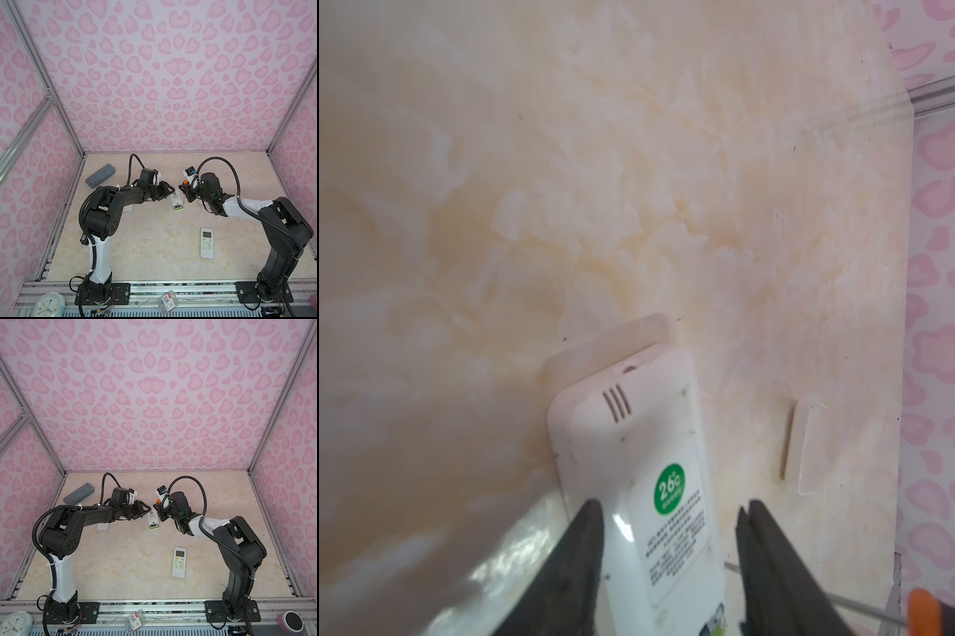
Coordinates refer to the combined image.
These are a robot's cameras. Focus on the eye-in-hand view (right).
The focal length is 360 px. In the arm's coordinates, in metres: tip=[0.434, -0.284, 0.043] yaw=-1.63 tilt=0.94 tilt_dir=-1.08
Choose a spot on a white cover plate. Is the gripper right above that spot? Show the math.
White cover plate: pixel (800, 446)
Where the gripper would land: (632, 505)
Offset right in the picture ~ 0.148 m
Offset up in the picture ~ -0.026 m (as if seen from straight overhead; perspective puts the point's pixel above the landing spot)
Picture right, in the arm's axes = (cos(yaw), sin(yaw)) = (cos(-1.63), sin(-1.63)) = (-0.059, -0.998)
Picture up, in the arm's axes = (-sin(yaw), cos(yaw)) = (0.998, -0.059)
Move = offset right * picture right + offset up * picture up = 0.148 * (-0.059, -0.998) + (-0.026) * (0.998, -0.059) = (-0.035, -0.146) m
Goal = tip + move = (0.434, -0.284) + (-0.035, -0.146) = (0.399, -0.430) m
Length of the move = sqrt((-0.035)**2 + (-0.146)**2) = 0.150 m
Lined up (within 0.02 m)? 0.150 >= 0.02, so no
